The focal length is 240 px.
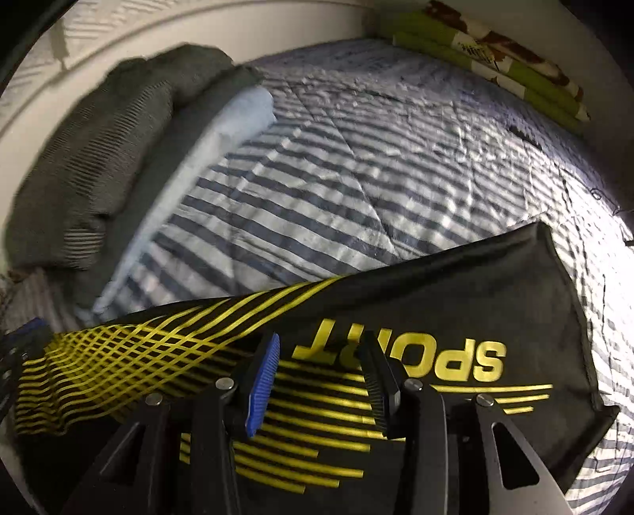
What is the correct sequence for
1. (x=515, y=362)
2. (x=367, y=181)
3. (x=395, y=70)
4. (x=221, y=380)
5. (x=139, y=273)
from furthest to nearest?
(x=395, y=70) > (x=367, y=181) > (x=139, y=273) > (x=515, y=362) > (x=221, y=380)

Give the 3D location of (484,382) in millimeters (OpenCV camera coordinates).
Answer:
(94, 61, 105)

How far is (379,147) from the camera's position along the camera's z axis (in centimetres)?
21.1

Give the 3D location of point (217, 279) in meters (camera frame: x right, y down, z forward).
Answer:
(-0.063, 0.004, 0.147)

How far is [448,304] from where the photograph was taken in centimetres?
13.1

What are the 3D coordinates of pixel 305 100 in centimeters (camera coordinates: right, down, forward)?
(-1.7, -23.6, 27.5)

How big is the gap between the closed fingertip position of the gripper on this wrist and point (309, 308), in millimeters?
19

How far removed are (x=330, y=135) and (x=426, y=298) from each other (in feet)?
0.607

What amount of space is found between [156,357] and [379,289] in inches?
5.58

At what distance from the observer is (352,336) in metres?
0.127

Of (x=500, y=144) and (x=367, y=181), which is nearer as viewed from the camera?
(x=367, y=181)

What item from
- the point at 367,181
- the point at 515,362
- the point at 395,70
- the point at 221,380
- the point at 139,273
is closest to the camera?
the point at 221,380

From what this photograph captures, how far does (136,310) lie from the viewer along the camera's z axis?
13.8 centimetres

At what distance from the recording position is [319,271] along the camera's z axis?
14.8 centimetres

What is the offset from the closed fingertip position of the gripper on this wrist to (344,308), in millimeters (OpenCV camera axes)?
(14, -17, 6)

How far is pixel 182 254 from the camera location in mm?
157

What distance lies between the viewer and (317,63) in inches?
16.21

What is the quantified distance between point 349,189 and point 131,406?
21.7cm

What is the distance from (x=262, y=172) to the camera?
0.642 ft

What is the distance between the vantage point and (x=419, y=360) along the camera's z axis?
4.59 inches

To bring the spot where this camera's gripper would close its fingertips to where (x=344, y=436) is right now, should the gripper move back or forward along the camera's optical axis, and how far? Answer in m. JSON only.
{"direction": "back", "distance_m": 0.029}

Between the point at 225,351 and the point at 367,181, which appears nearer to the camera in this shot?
the point at 225,351

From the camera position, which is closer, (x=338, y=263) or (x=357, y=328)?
(x=357, y=328)

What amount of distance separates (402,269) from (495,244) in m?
0.086

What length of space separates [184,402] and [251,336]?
0.062m

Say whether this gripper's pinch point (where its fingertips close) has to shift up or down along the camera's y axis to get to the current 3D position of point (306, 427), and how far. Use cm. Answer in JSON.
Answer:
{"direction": "down", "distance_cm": 3.9}

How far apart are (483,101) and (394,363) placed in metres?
0.581
